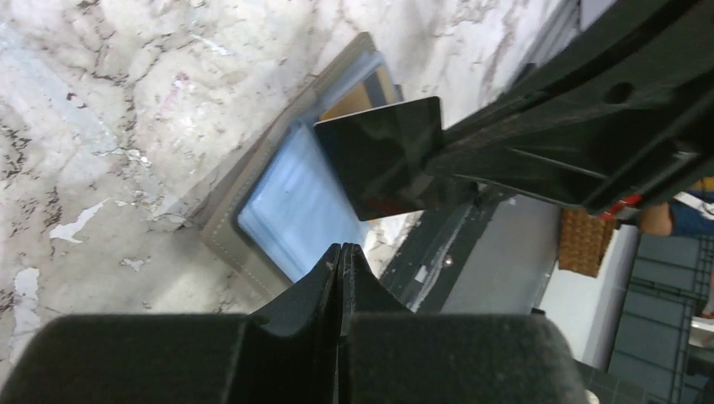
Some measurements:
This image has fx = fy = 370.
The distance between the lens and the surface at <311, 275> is 4 inches.
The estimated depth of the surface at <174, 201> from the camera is 6 inches.
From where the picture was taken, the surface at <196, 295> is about 7 inches away.
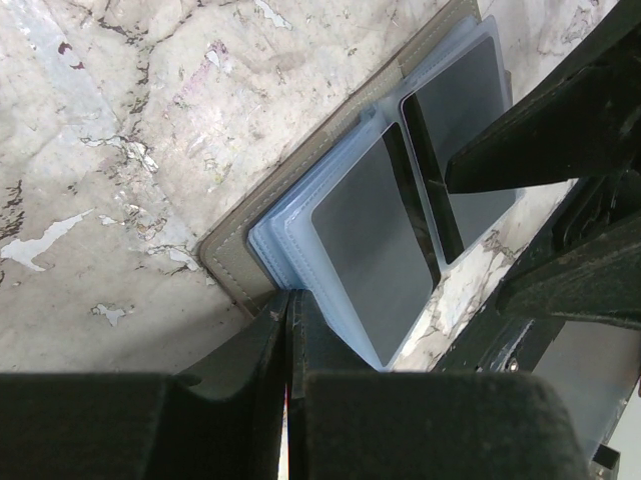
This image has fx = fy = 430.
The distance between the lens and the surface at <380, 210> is 6 inches.
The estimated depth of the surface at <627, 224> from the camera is 4 inches.
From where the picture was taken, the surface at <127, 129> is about 4 inches away.
